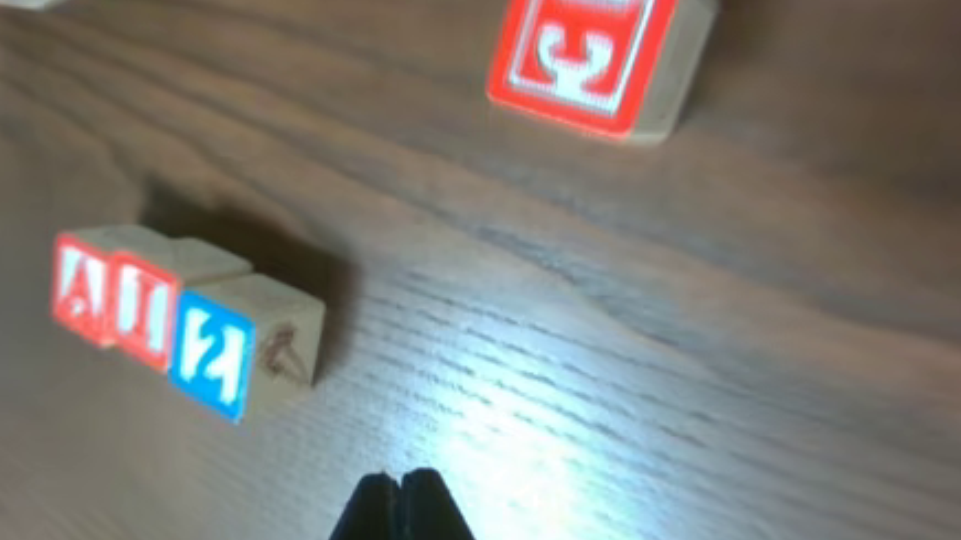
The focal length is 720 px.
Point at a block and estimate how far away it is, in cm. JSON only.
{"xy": [609, 16], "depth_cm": 12.4}
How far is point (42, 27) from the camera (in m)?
0.271
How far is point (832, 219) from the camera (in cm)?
13.5
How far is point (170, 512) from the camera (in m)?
0.267
